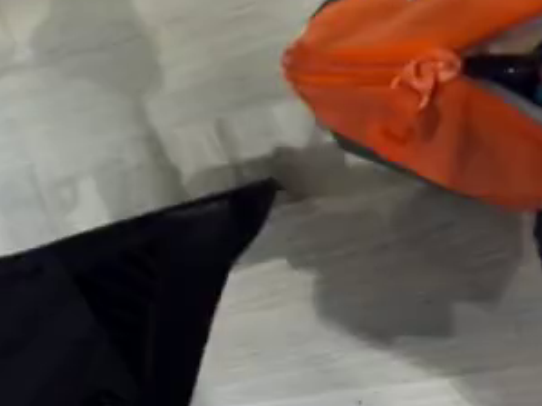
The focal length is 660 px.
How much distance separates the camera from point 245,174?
31.4 centimetres

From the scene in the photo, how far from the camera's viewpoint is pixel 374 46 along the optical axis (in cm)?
19.5

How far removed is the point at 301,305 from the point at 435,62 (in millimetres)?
166

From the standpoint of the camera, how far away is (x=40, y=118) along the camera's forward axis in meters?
0.350

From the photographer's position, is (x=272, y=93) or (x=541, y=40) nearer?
(x=541, y=40)

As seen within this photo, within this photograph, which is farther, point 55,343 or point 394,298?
point 394,298

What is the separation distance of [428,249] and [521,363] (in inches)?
2.54

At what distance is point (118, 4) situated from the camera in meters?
0.324

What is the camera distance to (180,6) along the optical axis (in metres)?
0.312

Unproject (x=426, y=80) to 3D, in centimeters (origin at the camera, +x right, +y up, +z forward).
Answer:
(4.3, 3.4, 17.9)

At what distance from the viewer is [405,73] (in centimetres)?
18.2

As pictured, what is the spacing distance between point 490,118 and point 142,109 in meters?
0.193

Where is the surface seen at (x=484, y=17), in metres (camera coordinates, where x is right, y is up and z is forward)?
(0.059, 0.052, 0.175)

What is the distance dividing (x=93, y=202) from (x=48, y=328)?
0.218m

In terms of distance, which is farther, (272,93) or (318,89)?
(272,93)

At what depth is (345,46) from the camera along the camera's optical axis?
8.18 inches

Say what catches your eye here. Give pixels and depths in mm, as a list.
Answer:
- bag (521, 129): 178 mm

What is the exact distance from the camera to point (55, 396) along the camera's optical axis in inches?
4.68
